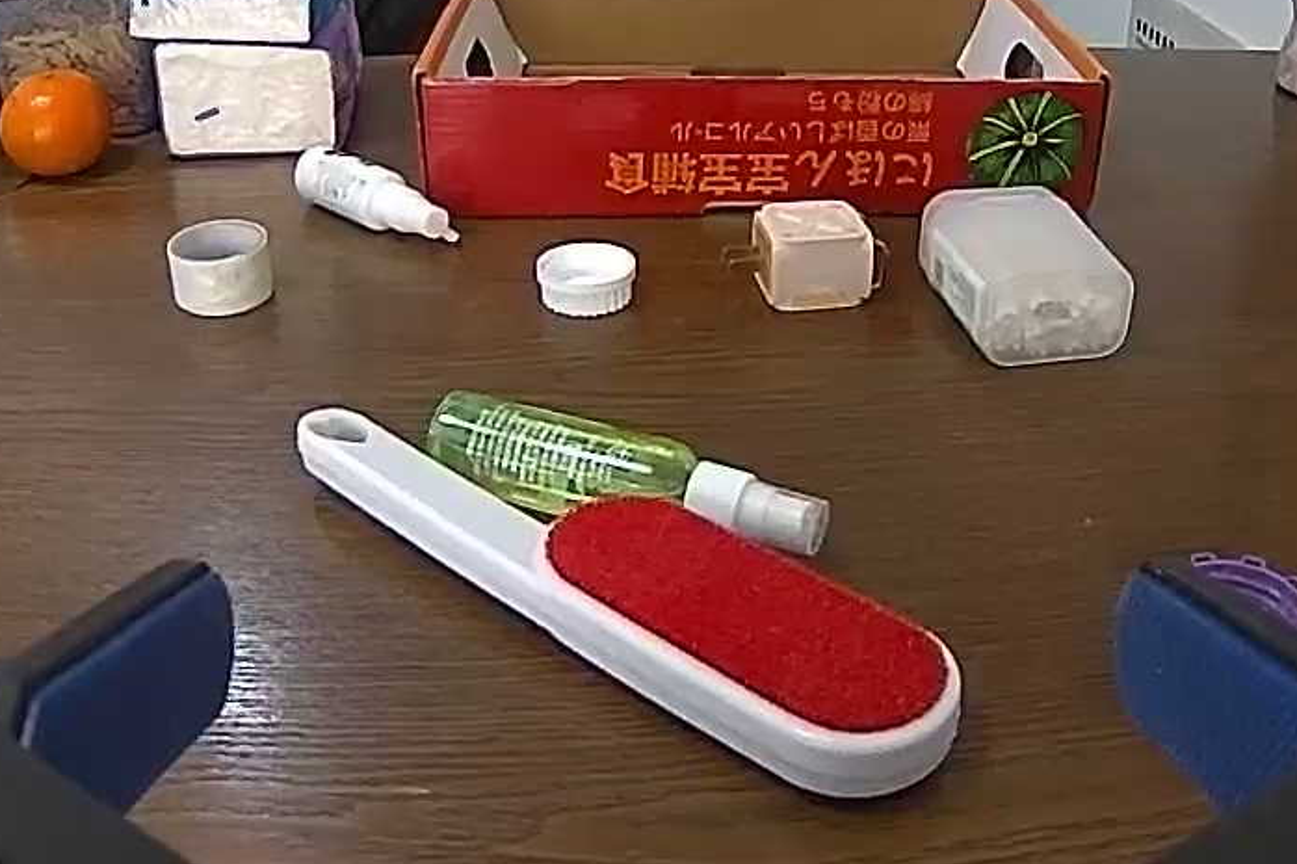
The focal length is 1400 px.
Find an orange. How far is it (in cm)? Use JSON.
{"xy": [51, 127], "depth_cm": 70.4}
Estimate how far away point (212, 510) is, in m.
0.45
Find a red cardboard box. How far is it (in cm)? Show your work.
Pixel: (567, 93)
Edge pixels: (415, 92), (1106, 92)
Apparent size = 1106 − 415 = 691 px
Actual size ≈ 33.1 cm
Depth = focal length × actual size / apparent size = 1400 × 33.1 / 691 = 67.1 cm
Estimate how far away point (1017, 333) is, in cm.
53.4
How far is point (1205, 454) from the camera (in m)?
0.48
